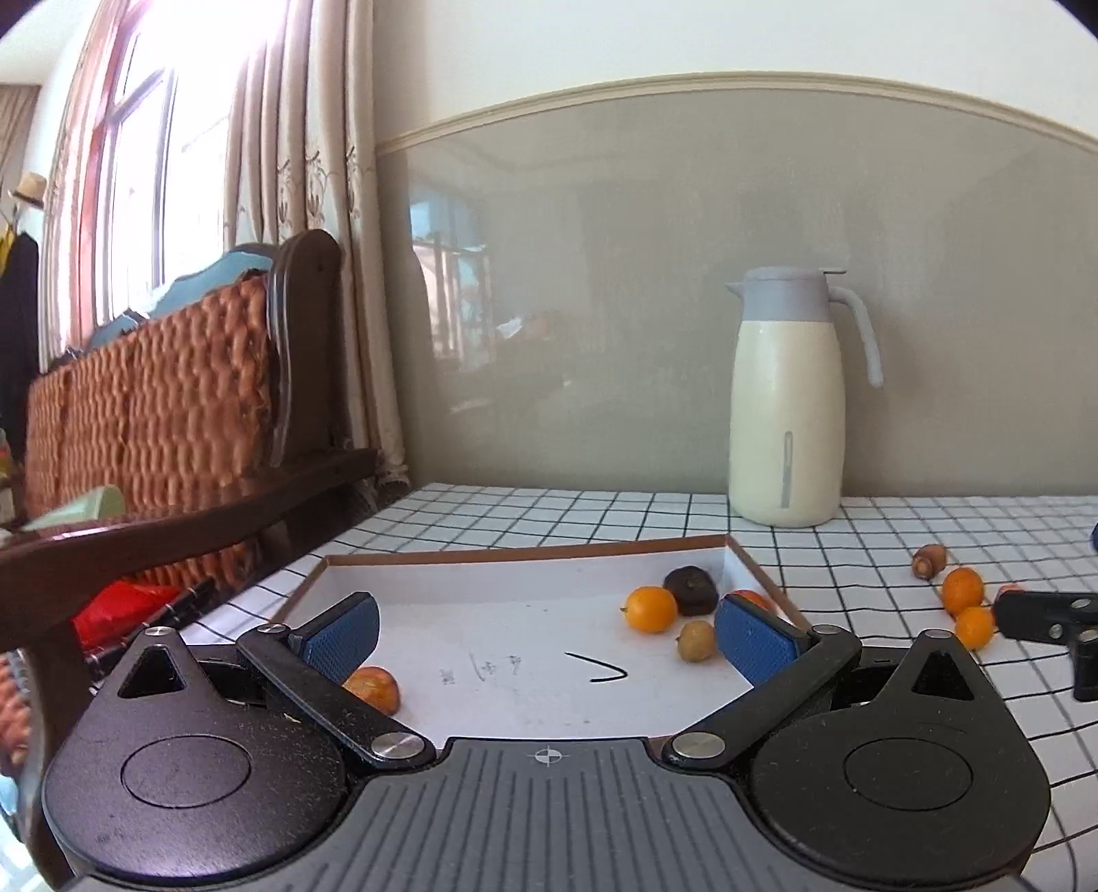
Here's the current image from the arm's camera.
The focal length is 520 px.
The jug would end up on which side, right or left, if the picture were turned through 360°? right
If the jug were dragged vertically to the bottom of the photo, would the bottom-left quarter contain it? no
